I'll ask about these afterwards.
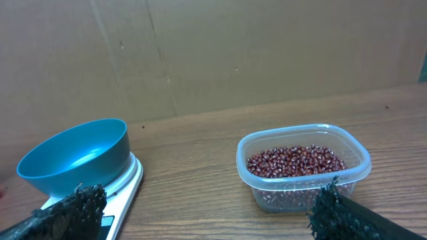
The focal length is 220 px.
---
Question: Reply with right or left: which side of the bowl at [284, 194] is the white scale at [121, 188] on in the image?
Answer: left

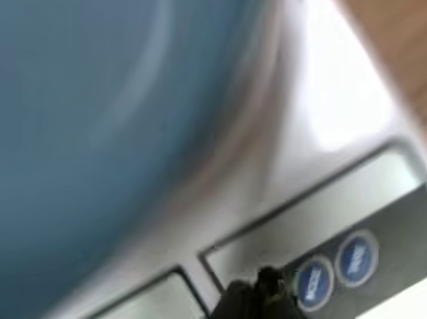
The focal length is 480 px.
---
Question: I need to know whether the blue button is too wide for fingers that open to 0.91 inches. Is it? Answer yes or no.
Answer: no

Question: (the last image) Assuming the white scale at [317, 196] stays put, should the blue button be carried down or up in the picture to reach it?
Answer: up

